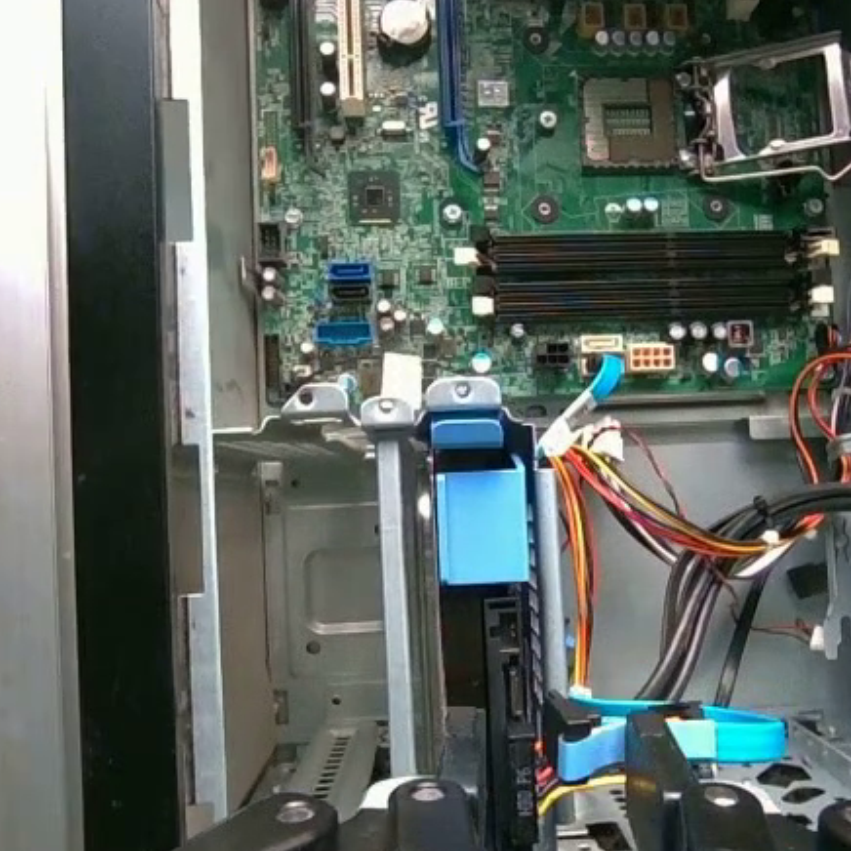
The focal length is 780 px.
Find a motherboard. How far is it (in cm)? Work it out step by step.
Location: (488, 198)
Opposite edges: (257, 188), (823, 180)
Apparent size = sqrt((823 - 257)**2 + (188 - 180)**2) = 566 px
Real size ~ 24.6 cm
Distance = focal length * real size / apparent size = 780 * 24.6 / 566 = 33.9 cm
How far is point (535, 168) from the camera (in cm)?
33.4
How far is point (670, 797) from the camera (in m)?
0.111
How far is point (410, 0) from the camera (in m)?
0.327
